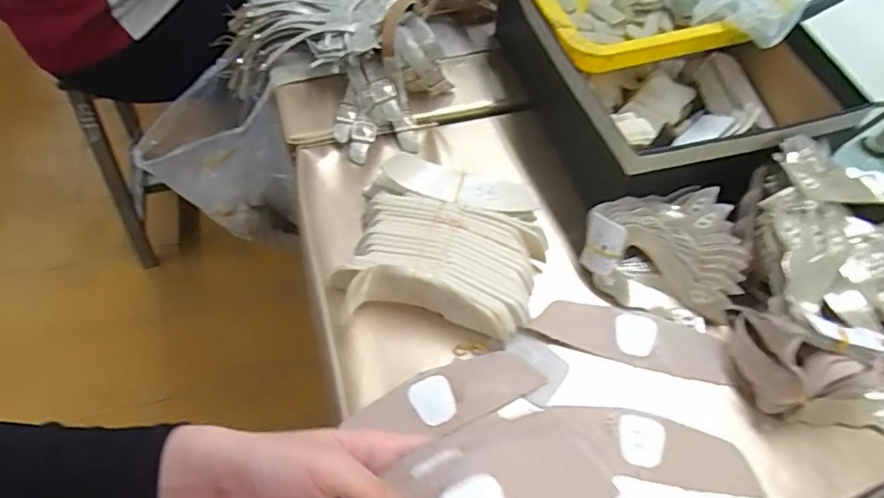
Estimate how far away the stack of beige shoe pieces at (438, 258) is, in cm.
52.5
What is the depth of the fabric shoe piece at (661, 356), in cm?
49.6
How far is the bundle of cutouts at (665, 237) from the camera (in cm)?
52.0
